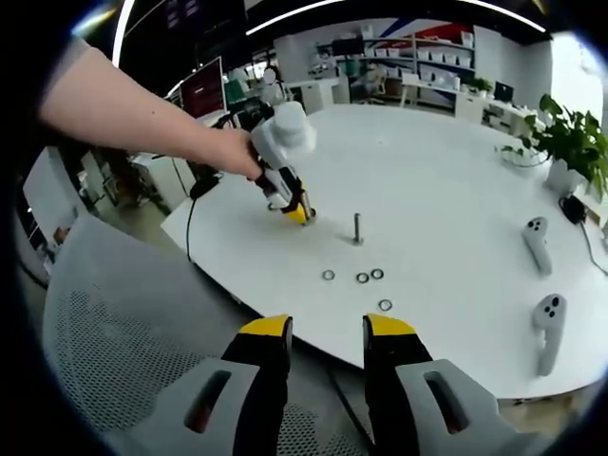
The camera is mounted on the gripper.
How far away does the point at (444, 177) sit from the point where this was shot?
421mm
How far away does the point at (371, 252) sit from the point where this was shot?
312mm
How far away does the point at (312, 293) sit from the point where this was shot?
280mm
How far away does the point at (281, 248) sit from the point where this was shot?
349mm
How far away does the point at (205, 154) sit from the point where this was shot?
210mm
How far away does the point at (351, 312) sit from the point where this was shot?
249mm
